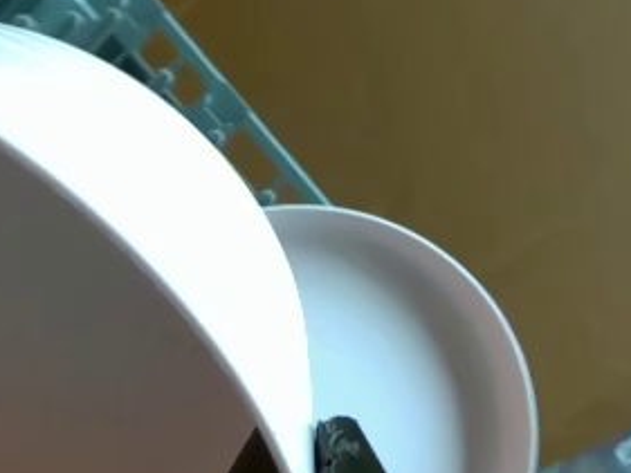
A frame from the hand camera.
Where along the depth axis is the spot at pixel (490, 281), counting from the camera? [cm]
70.8 cm
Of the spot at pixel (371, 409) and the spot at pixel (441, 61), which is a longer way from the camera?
the spot at pixel (441, 61)
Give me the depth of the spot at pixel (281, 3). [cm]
64.9 cm
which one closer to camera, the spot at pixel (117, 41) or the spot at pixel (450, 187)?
the spot at pixel (117, 41)
